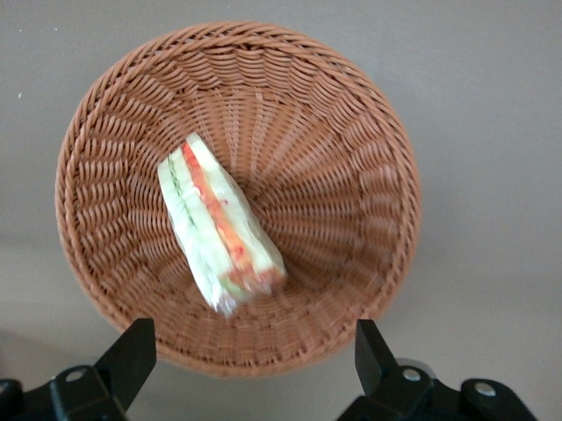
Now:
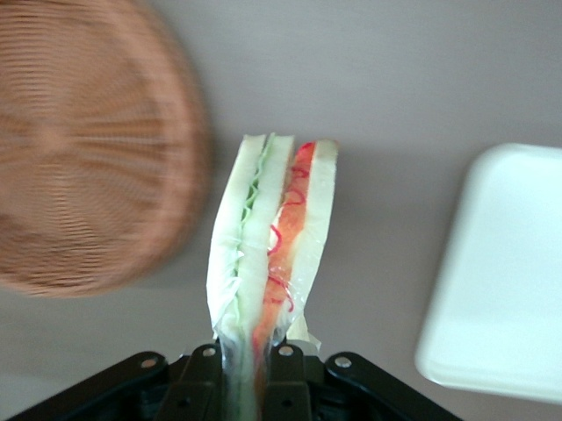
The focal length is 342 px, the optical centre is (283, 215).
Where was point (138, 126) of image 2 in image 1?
[336, 197]
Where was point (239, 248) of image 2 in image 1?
moved
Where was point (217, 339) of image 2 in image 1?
on the gripper
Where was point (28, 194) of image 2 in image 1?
hidden
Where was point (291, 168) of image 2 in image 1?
moved
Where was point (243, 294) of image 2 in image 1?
moved
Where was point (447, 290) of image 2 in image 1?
out of view
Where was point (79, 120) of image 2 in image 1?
[274, 192]
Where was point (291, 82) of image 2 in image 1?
[487, 152]
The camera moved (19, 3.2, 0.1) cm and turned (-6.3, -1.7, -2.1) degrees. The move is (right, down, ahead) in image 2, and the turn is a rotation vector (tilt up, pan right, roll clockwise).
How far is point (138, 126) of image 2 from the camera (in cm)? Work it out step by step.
Match in image 1: (336, 197)
Lens distortion: small
Corrected for the turn = (336, 197) rotated by (6.3, 1.7, 2.1) degrees = (348, 161)
Shift in x = 348 - 138 = 210 px
Pixels from centre = 348 - 283 = 65 px
Depth = (focal length * move right - pixels from centre * move ahead) / shift = (342 * 19 - 65 * 0.1) / 210 = (6498 - 6.5) / 210 = 6491.5 / 210 = 30.9 cm
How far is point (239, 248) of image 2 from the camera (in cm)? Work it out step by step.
Match in image 1: it moved, so can't triangulate
Depth ≈ 13.1 cm
